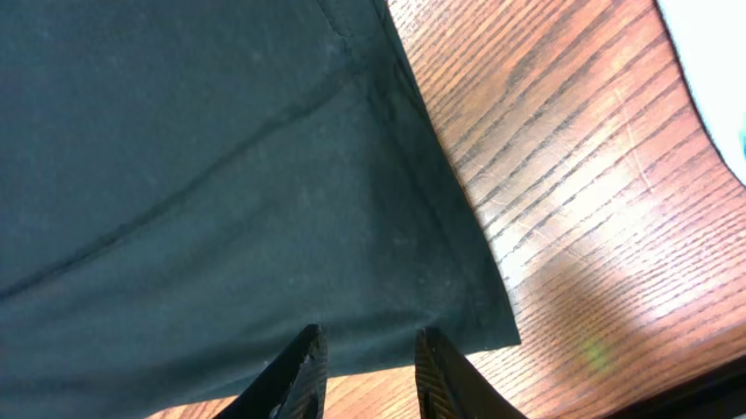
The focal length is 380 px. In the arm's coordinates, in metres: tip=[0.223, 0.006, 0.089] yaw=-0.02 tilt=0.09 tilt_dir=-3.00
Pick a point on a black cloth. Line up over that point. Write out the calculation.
Black cloth: at (234, 205)
Going straight down, the gripper lands at: (388, 193)
Offset right in the picture ≈ -0.080 m
Offset up in the picture ≈ -0.011 m
Picture right, in the arm's axes = (cos(yaw), sin(yaw)) = (cos(-0.02), sin(-0.02)) = (1.000, -0.020)
Picture up, in the arm's axes = (-sin(yaw), cos(yaw)) = (0.020, 1.000)
Move = offset right · picture right + offset up · picture up = -0.080 · (1.000, -0.020) + (-0.011) · (0.020, 1.000) = (-0.080, -0.009) m
New position = tip + move = (0.223, 0.006) + (-0.080, -0.009) = (0.143, -0.003) m
Distance to move = √((-0.080)² + (-0.009)²) = 0.081 m
Lined up before moving (within 0.02 m)? 0.081 ≥ 0.02, so no
